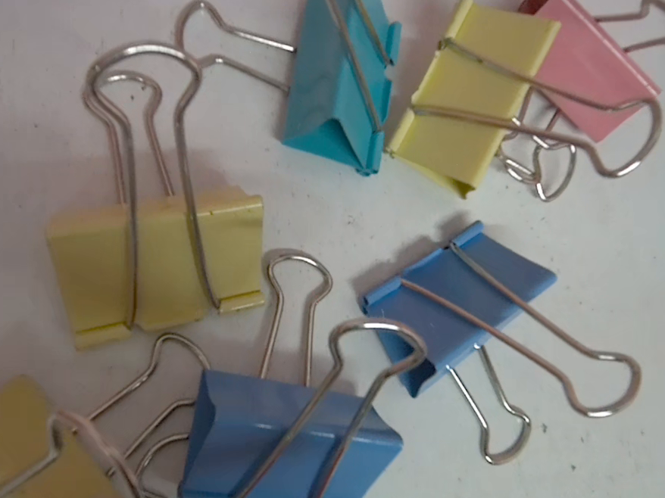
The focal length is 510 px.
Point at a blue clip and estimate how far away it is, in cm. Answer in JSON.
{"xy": [291, 449], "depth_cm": 12.6}
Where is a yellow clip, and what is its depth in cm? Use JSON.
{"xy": [448, 147], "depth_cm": 15.8}
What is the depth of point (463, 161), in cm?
15.5
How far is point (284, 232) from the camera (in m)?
0.156
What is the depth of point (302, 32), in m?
0.159
